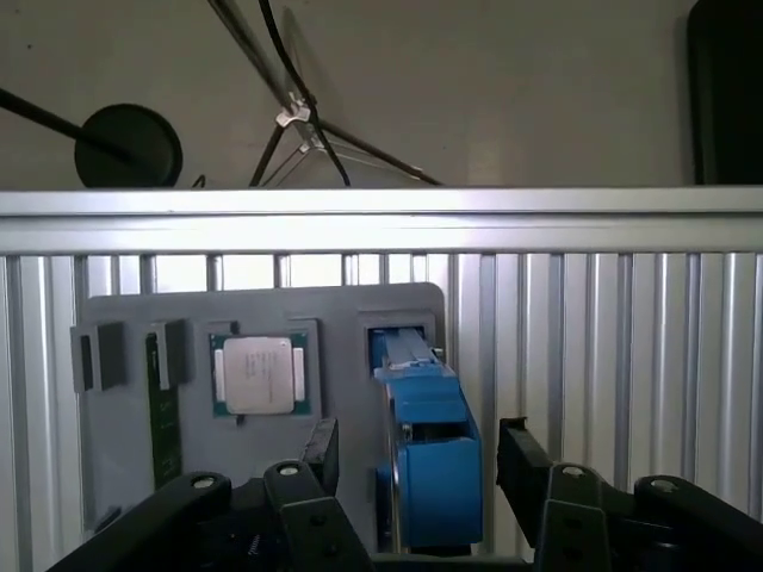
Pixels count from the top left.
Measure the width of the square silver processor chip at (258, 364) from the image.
3.8 cm
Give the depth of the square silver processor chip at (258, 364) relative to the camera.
25.5 cm
